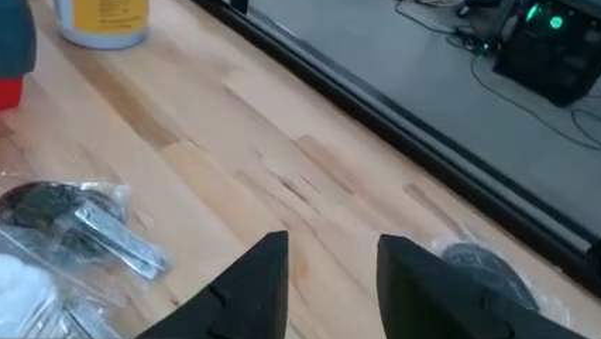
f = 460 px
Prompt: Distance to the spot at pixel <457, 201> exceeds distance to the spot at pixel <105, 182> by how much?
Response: 8.6 centimetres

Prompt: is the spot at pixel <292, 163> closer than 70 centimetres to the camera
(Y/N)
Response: Y

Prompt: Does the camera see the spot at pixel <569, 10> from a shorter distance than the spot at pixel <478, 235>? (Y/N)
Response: N

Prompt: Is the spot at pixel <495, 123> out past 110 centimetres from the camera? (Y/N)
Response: Y

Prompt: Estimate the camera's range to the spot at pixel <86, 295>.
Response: 30.7 centimetres

